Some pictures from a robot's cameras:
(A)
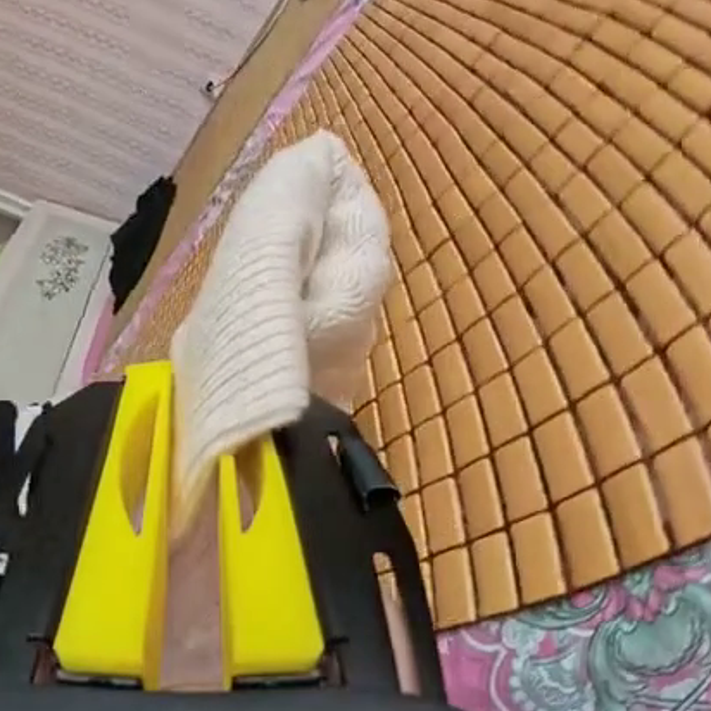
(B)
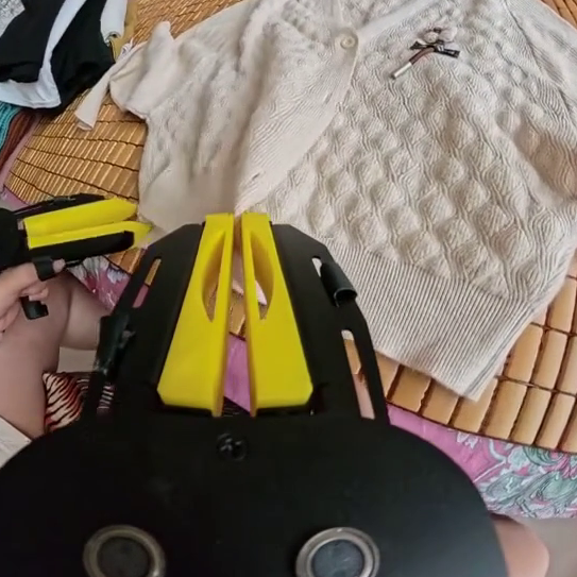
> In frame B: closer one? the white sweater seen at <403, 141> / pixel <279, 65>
The white sweater seen at <403, 141> is the nearer one.
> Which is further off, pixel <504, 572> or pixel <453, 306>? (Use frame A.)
Pixel <453, 306>, it's more distant.
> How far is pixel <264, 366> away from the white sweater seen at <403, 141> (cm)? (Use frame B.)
About 26.0 centimeters, straight-line.
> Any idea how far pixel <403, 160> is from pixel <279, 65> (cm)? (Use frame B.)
I get 21.4 centimeters.
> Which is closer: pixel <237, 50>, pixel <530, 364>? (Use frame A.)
It's pixel <530, 364>.
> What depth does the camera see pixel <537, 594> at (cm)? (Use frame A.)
I'd say 22.8 centimeters.
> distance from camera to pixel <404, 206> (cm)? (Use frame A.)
Looks like 44.9 centimeters.
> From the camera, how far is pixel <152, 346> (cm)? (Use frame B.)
It's 6.9 centimeters away.
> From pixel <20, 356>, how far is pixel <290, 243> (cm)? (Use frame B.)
The distance is about 44.8 centimeters.
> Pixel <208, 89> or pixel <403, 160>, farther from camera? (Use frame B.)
Pixel <208, 89> is farther.
